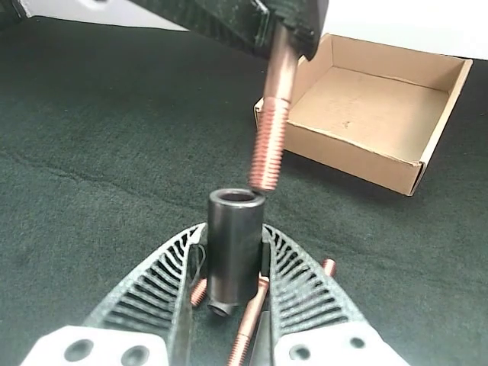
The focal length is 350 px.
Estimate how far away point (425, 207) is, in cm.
28.1
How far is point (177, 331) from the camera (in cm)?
8.4
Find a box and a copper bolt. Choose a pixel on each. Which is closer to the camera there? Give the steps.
Box: pixel (374, 103), depth ~ 36.7 cm
Copper bolt: pixel (284, 57), depth ~ 12.4 cm
Comparison: 12.4 < 36.7
Closer: copper bolt
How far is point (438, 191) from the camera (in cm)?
28.9
